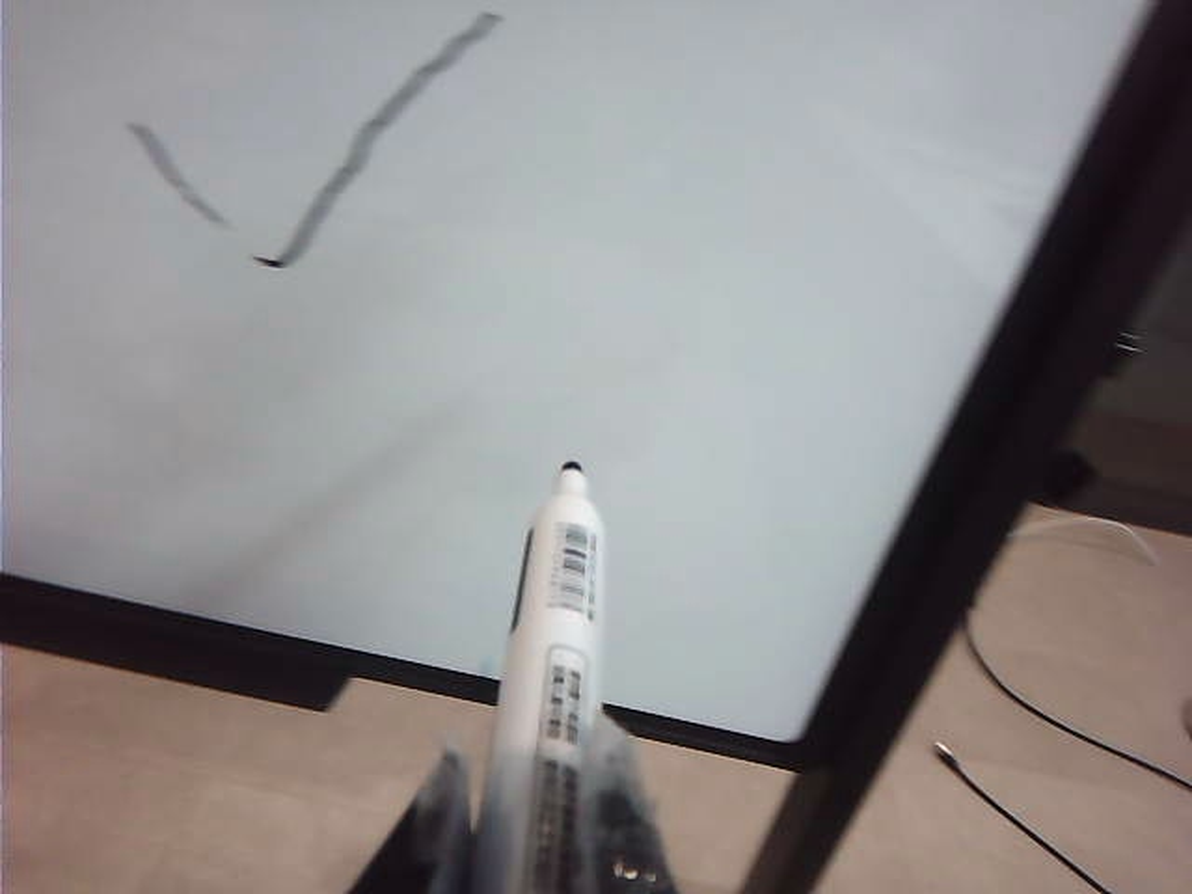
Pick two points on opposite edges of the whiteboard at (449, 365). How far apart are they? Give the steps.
Real span ≈ 36.8 cm
Edges: (15, 361), (971, 371)
Span in pixels = √((971 − 15)² + (371 − 361)²) = 956 px
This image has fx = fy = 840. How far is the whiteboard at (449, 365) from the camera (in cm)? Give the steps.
Depth = focal length × real span / span in pixels = 840 × 36.8 / 956 = 32.3 cm
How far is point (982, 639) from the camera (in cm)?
163.5
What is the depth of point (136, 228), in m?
0.309
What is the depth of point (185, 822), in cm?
97.7
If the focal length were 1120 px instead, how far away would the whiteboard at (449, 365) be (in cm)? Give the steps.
Depth = focal length × real span / span in pixels = 1120 × 36.8 / 956 = 43.1 cm
